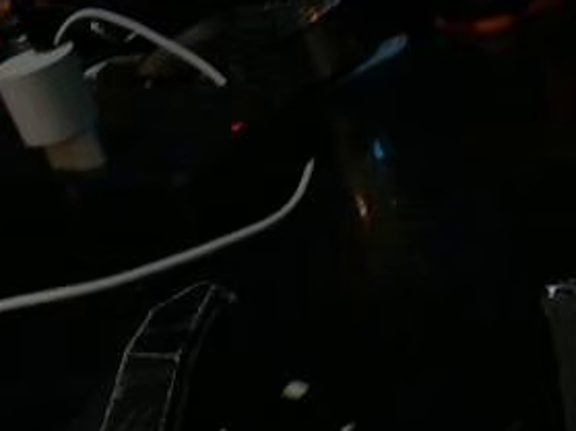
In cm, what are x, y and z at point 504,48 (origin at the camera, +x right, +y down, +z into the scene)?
(10.5, -8.2, 40.2)

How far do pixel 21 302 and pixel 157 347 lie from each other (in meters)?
0.223

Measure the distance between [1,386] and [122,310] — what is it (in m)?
0.044

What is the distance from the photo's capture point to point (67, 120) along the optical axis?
0.328 meters

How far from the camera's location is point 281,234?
295 millimetres

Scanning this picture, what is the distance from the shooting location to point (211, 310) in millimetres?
95

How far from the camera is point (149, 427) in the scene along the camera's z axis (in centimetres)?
7.6

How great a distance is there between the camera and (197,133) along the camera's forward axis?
34.7 centimetres

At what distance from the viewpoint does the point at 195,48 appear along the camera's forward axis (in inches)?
18.44

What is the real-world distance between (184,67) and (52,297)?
0.559 ft

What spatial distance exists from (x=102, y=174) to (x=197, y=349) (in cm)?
25.8

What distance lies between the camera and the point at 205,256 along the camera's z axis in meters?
0.297

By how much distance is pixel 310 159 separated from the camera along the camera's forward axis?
34.8 centimetres

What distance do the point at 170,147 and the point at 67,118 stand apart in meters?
0.041

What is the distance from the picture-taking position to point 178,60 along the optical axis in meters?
0.430

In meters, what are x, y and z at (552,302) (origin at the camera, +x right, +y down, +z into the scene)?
(0.034, 0.011, 0.107)

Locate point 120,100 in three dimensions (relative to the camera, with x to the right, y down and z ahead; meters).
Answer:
(-0.082, -0.057, 0.416)
